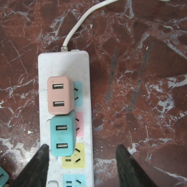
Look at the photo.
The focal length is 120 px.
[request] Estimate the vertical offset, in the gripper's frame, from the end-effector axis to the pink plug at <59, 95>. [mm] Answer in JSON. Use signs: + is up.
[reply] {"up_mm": 14}
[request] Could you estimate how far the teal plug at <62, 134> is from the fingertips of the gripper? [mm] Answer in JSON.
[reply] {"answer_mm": 43}
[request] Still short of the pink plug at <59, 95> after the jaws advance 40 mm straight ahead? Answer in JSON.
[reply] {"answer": true}
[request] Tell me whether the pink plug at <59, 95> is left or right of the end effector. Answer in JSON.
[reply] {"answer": "left"}
